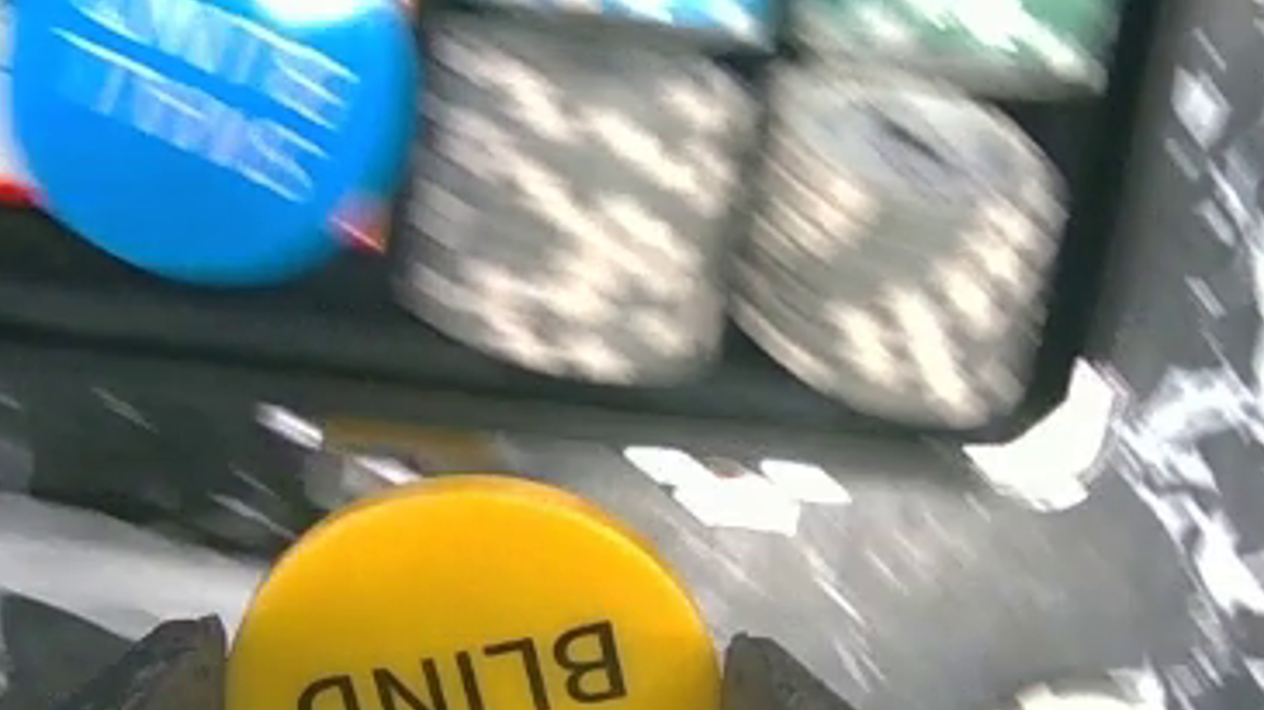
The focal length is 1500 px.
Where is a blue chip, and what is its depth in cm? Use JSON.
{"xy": [209, 53], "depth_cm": 18.3}
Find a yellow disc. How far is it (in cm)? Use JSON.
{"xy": [472, 680], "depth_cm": 14.7}
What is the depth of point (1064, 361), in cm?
20.1
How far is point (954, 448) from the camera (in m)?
0.199
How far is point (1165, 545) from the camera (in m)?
0.246
